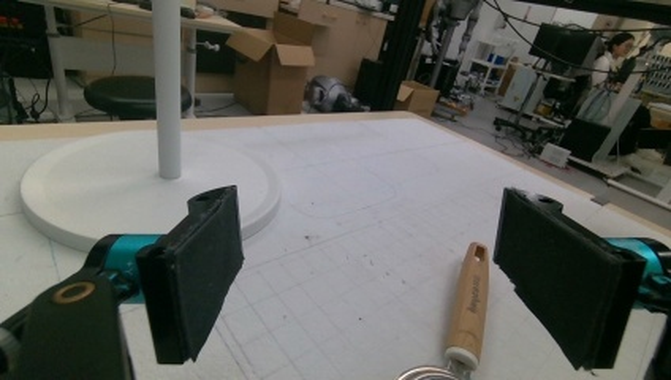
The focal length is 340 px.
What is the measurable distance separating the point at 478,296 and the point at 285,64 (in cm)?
212.8

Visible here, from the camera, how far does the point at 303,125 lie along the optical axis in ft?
1.807

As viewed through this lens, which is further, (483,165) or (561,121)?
(561,121)

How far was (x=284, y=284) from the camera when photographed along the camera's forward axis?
9.77 inches

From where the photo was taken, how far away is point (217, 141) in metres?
0.406

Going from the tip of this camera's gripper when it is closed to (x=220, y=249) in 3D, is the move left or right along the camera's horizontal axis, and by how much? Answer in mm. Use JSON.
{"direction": "left", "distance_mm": 38}

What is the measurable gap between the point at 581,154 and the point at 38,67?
13.560 ft

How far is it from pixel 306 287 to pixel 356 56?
10.848 feet

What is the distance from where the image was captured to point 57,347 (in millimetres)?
47

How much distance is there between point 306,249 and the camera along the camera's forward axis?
0.288m

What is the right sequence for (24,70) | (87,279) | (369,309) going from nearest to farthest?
(87,279) → (369,309) → (24,70)

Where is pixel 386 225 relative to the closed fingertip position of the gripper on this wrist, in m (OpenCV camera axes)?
(0.042, 0.029, 0.234)

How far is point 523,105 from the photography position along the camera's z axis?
3.684 metres

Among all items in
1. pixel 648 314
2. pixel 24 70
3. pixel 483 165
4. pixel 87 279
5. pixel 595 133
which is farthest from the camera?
pixel 595 133

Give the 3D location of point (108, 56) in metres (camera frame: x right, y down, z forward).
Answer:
(-1.136, -0.667, 1.701)

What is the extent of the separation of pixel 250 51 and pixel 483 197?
6.859 feet

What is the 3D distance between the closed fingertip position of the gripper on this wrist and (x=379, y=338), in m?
0.144

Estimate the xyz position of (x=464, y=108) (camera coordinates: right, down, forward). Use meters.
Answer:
(1.396, -0.882, 3.719)

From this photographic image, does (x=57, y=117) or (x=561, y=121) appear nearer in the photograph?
(x=57, y=117)

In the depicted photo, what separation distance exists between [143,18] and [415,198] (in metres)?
1.406

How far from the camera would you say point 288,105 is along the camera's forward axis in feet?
7.874

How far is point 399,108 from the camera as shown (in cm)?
271.9

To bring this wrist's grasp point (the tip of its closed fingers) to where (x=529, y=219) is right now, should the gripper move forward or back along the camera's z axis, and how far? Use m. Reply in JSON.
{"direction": "back", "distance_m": 0.027}

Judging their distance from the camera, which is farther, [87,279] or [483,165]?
[483,165]

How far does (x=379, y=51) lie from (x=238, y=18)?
1.485 meters

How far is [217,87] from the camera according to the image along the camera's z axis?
104.51 inches

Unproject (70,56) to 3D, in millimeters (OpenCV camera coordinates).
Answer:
(-1246, -627, 1598)
